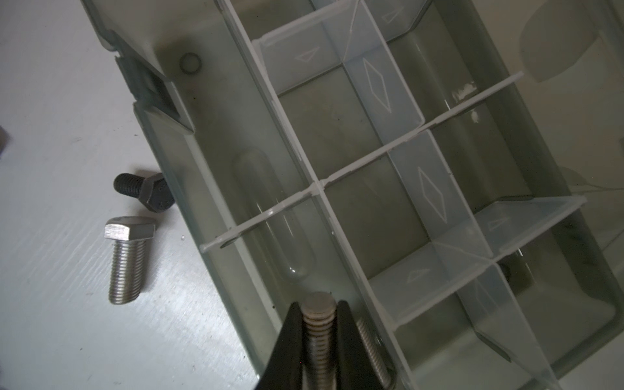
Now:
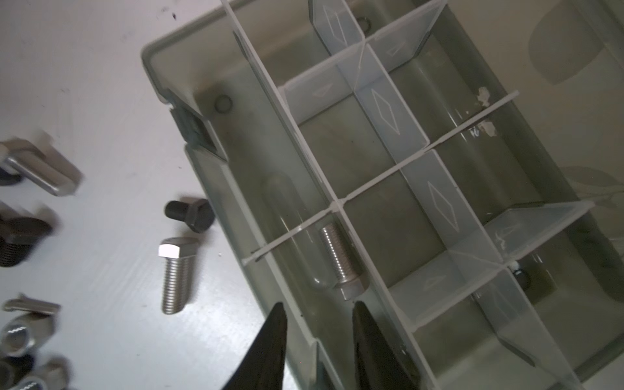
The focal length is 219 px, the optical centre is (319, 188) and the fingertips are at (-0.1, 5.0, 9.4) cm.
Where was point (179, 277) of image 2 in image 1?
[131, 262]
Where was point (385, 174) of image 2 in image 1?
[373, 154]
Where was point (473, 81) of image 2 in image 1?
[473, 61]
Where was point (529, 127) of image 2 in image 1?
[528, 113]
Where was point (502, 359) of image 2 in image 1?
[478, 353]
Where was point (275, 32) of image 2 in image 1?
out of view
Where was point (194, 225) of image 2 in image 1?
[149, 203]
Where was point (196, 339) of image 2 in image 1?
[153, 331]
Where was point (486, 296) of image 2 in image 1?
[466, 289]
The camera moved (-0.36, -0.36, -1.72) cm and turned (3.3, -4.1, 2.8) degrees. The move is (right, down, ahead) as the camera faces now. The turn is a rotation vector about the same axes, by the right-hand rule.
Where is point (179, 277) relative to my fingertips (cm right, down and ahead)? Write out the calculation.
In image 1: (131, 262)
Lens distortion: small
Corrected for the turn = (131, 262) rotated by (-3.3, 4.1, -2.8) degrees = (157, 280)
Parallax in x = 157 - 179 = -22 px
Pixels from centre = 157 - 319 = -162 px
Depth = (focal length × move right - pixels from centre × move ahead) / parallax = (219 × (-0.36) - (-162) × (-1.72)) / (-22) = (-78.84 - 278.64) / (-22) = -357.48 / (-22) = 16.2 cm
Right of the camera ≈ -10.4 cm
Down from the camera ≈ 6.2 cm
Offset = (right, down, depth) - fingertips = (-10.4, 6.2, 16.2) - (-0.1, 5.0, 9.4) = (-10.3, 1.2, 6.8) cm
If I closed now, would that point be between the fingertips? no
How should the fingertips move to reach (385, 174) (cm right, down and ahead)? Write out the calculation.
In image 1: (373, 154)
Lens distortion: small, but non-square pixels can throw off triangulation
Estimated depth ≈ 12.5 cm
Right of the camera = (x - centre x) × depth / focal length = (385 - 319) × 12.5 / 219 = 3.8 cm
Down from the camera = (y - centre y) × depth / focal length = (174 - 188) × 12.5 / 219 = -0.8 cm
Offset = (right, down, depth) - fingertips = (3.8, -0.8, 12.5) - (-0.1, 5.0, 9.4) = (3.9, -5.8, 3.1) cm
If I closed now, would that point be between the fingertips? no
